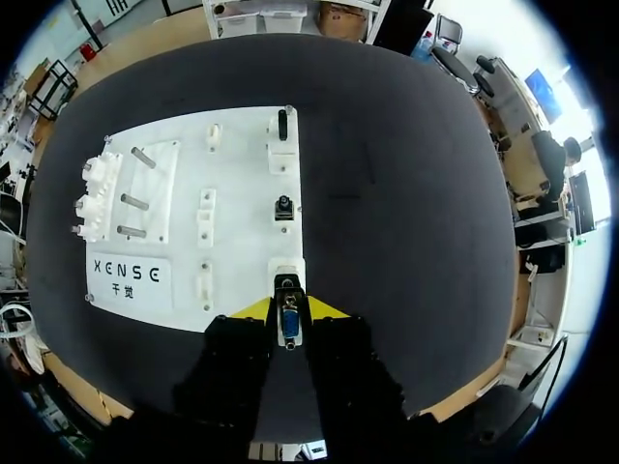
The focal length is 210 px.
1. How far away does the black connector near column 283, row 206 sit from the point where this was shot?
Around 0.174 m.
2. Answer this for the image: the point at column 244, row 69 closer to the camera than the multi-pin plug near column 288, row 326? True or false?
False.
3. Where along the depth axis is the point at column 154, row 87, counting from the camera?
Around 0.217 m.
